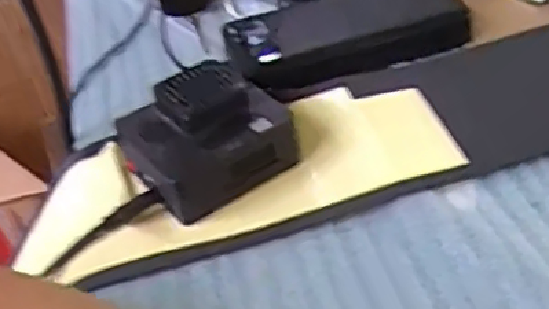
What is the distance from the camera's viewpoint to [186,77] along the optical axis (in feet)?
1.442

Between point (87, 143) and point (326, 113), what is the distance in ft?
0.473

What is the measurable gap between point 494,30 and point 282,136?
0.570 feet

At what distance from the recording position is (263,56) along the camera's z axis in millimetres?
486

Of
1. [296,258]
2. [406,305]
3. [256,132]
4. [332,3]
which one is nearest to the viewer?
[406,305]

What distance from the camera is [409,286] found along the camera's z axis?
0.352m

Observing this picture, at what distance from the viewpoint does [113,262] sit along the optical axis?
0.399 meters

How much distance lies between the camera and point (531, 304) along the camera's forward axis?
1.089 feet

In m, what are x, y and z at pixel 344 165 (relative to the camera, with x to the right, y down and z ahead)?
(0.038, 0.006, 0.415)

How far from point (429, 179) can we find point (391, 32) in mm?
131

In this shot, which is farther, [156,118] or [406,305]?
[156,118]

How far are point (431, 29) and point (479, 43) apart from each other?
0.033m

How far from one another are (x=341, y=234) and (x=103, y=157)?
163 millimetres

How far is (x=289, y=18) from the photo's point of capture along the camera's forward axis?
507 mm

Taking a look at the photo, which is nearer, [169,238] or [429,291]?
[429,291]

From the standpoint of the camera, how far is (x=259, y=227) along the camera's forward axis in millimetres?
400

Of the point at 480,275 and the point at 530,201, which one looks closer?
the point at 480,275

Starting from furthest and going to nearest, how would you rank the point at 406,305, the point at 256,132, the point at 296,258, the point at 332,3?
1. the point at 332,3
2. the point at 256,132
3. the point at 296,258
4. the point at 406,305

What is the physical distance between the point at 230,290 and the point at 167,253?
4.6 cm

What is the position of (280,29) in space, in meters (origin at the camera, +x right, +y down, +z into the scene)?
(0.004, -0.079, 0.489)

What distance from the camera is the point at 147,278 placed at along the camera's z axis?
1.273 ft

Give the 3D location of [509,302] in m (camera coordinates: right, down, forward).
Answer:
(0.103, 0.066, 0.334)

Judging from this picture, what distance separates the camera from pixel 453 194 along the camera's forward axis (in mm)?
392
